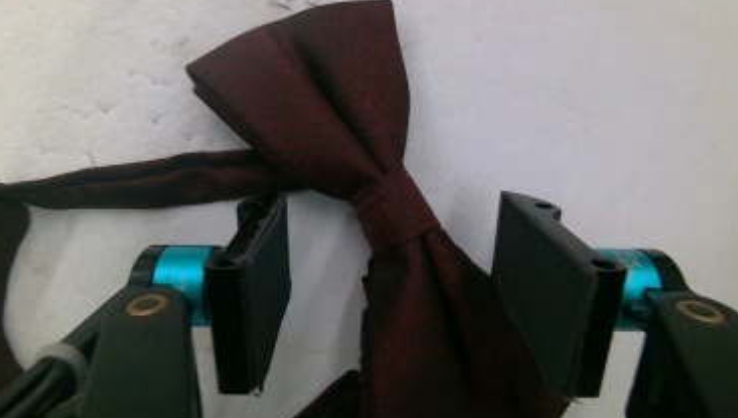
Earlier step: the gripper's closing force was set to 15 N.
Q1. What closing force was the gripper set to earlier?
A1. 15 N

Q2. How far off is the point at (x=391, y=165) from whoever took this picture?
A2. ~10.6 cm

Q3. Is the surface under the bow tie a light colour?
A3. Yes, it's whitish.

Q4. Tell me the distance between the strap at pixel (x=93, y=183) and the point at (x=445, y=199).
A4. ~9.6 cm

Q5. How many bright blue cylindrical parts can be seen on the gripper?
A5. There are two bright blue parts.

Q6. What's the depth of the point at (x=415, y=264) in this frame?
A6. ~8.8 cm

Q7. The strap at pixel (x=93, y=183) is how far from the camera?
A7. ~11.4 cm

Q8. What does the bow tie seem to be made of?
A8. It seems to be made of a smooth, slightly shiny woven fabric.

